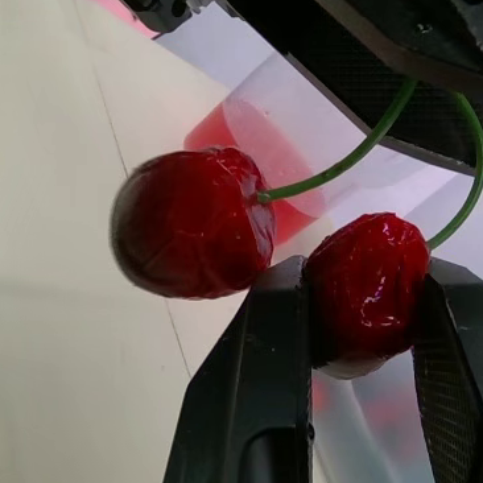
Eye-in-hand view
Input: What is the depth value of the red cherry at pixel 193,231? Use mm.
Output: About 84 millimetres
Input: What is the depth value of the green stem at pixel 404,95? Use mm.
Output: About 94 millimetres
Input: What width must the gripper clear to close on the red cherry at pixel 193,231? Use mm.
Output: About 28 millimetres
